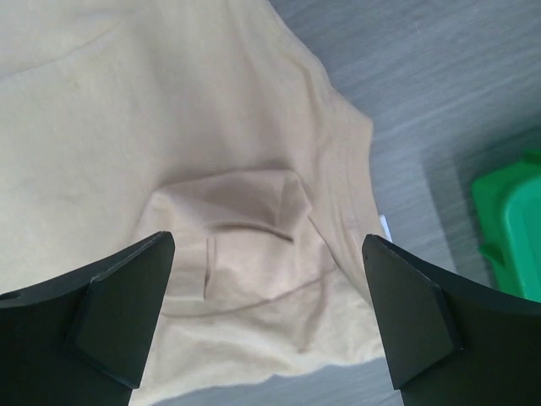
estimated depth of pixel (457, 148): 233 millimetres
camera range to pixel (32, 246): 254 millimetres
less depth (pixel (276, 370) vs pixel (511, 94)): Pixel (511, 94)
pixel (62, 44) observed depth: 215 millimetres
